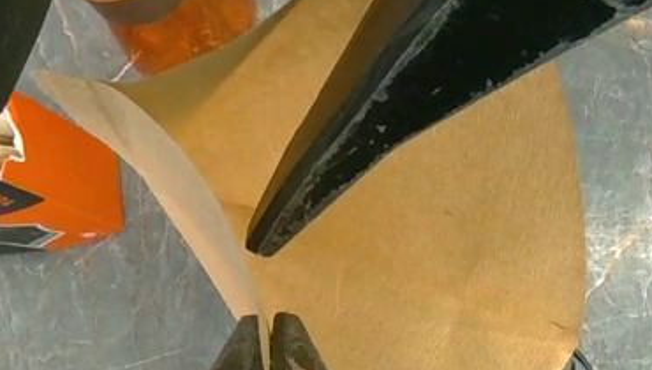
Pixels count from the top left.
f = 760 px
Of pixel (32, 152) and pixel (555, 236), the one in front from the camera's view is pixel (555, 236).
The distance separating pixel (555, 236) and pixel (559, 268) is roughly 0.3 in.
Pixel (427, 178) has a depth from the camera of 5.8 in.
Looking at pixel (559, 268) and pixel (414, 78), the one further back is pixel (559, 268).
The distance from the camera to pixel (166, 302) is 17.8 in.
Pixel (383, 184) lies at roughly 5.9 in from the camera.
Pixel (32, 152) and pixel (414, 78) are 12.6 in apart.
